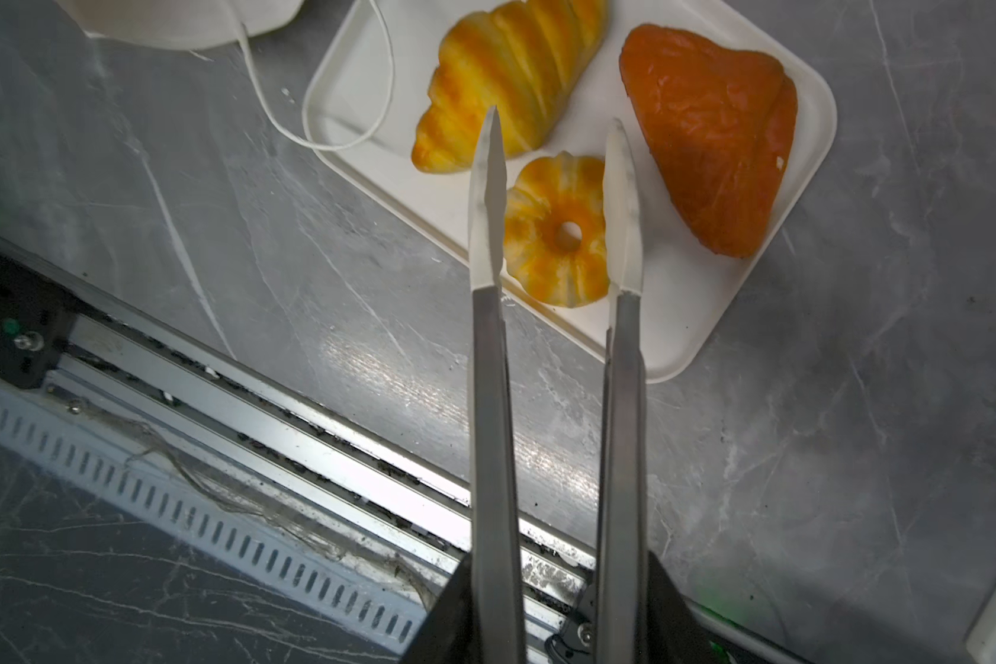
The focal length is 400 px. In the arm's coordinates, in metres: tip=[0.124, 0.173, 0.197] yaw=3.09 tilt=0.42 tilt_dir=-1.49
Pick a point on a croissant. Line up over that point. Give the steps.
Croissant: pixel (516, 53)
Going straight down, the gripper lands at: (567, 402)
Error right in the image: about -0.028 m
Error up in the image: about 0.197 m
Image right, in the arm's axes = (cos(yaw), sin(yaw)) = (cos(3.09), sin(3.09)) = (-0.999, 0.052)
Image up, in the arm's axes = (-sin(yaw), cos(yaw)) = (-0.052, -0.999)
Move = error right * image right + error up * image up = -0.028 * (-0.999, 0.052) + 0.197 * (-0.052, -0.999) = (0.018, -0.198) m
Target = tip + move = (0.124, 0.173) + (0.018, -0.198) = (0.142, -0.025) m
Distance to move = sqrt(0.018^2 + (-0.198)^2) = 0.199 m
Lined up already (within 0.02 m)? 0.199 >= 0.02, so no
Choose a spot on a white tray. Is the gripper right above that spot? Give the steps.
White tray: pixel (694, 279)
Going straight down, the gripper lands at: (567, 402)
Error right in the image: about 0.087 m
Error up in the image: about 0.081 m
Image right, in the arm's axes = (cos(yaw), sin(yaw)) = (cos(3.09), sin(3.09)) = (-0.999, 0.052)
Image up, in the arm's axes = (-sin(yaw), cos(yaw)) = (-0.052, -0.999)
Move = error right * image right + error up * image up = 0.087 * (-0.999, 0.052) + 0.081 * (-0.052, -0.999) = (-0.091, -0.076) m
Target = tip + move = (0.124, 0.173) + (-0.091, -0.076) = (0.033, 0.097) m
Distance to move = sqrt((-0.091)^2 + (-0.076)^2) = 0.119 m
Lined up (within 0.02 m)? 0.119 >= 0.02, so no
